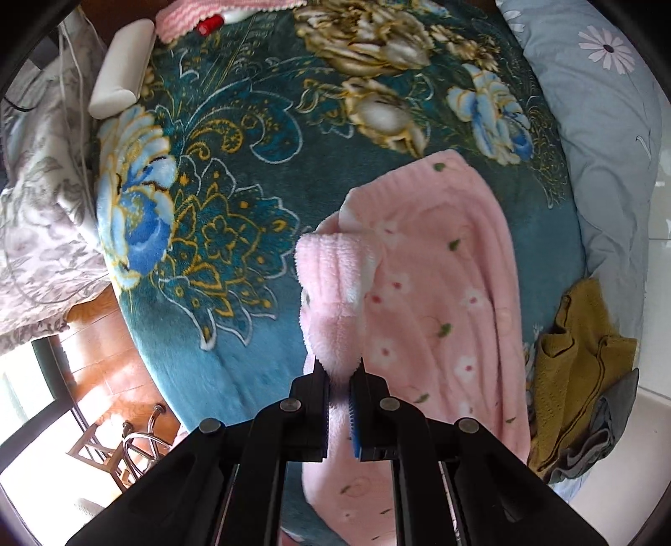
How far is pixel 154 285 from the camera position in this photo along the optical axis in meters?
0.223

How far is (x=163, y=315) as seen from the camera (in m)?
0.226

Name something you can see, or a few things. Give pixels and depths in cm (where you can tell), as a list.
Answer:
- pale blue daisy duvet [600,109]
- teal floral blanket [235,177]: 22.9 cm
- white pillow [122,72]
- mustard knit [587,353]

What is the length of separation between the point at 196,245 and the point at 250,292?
0.074 meters

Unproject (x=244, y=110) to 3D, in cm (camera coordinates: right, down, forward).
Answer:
(-9.9, -19.5, 22.2)

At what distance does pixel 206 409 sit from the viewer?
24.0 cm

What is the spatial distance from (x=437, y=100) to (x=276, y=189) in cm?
25.1

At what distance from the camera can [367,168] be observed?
9.93 inches

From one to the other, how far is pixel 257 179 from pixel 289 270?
98 millimetres

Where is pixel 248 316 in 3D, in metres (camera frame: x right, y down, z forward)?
(-0.085, 0.029, 0.245)

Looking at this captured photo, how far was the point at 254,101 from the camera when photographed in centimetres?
22.3

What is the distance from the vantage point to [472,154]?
27.3cm

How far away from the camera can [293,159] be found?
238mm

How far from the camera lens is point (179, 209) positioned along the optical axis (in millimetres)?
221

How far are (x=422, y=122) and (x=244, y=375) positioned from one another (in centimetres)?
36.2
